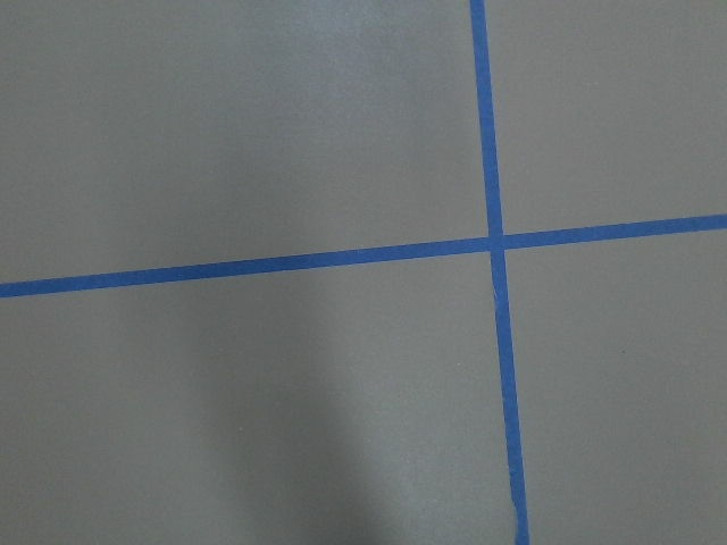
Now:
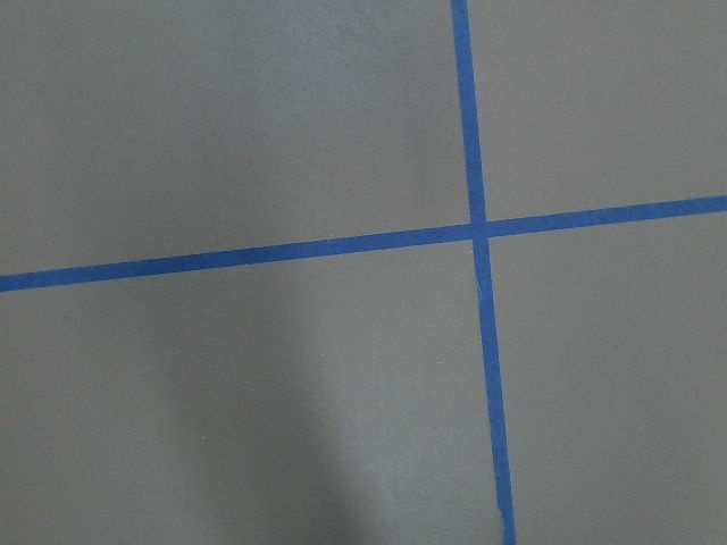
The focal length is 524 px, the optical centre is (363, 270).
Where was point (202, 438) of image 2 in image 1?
[239, 430]
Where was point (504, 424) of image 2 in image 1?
[518, 422]
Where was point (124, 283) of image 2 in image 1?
[172, 286]
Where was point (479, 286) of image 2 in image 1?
[496, 294]
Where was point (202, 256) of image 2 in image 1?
[243, 262]
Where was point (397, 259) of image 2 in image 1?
[420, 268]
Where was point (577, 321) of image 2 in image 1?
[587, 328]
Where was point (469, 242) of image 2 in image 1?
[487, 253]
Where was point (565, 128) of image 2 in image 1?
[576, 151]
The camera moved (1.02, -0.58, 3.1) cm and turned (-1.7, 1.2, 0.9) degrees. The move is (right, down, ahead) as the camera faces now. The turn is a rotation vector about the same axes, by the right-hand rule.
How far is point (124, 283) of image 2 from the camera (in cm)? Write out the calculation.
Match in image 1: (172, 286)
Lens distortion: small
With the camera's turn undone = (172, 286) rotated by (1.7, -1.2, -0.9) degrees = (160, 274)
Shift in x = 160 - 124 = 36 px
Pixels from centre = 160 - 363 = -203 px
Depth = (focal length · move right - pixels from centre · move ahead) / shift = (524 · 1.02 - (-203) · 3.1) / 36 = (534.48 - (-629.3)) / 36 = 1163.78 / 36 = 32.3 cm
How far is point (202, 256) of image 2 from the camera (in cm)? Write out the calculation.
Match in image 1: (243, 262)
Lens distortion: small
With the camera's turn undone = (243, 262) rotated by (1.7, -1.2, -0.9) degrees = (231, 248)
Shift in x = 231 - 202 = 29 px
Pixels from centre = 231 - 363 = -132 px
Depth = (focal length · move right - pixels from centre · move ahead) / shift = (524 · 1.02 - (-132) · 3.1) / 29 = (534.48 - (-409.2)) / 29 = 943.68 / 29 = 32.5 cm
